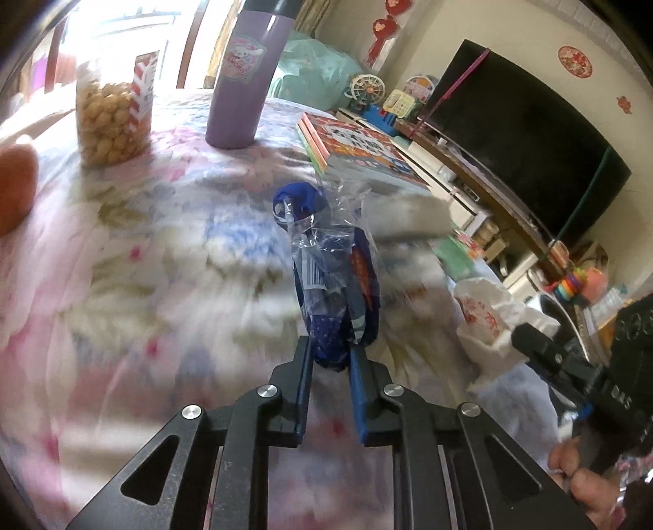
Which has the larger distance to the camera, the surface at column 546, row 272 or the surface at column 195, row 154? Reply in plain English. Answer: The surface at column 546, row 272.
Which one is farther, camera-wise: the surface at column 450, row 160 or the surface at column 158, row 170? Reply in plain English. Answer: The surface at column 450, row 160 is the farther one.
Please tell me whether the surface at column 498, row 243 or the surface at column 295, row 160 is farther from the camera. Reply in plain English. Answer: It's the surface at column 498, row 243.
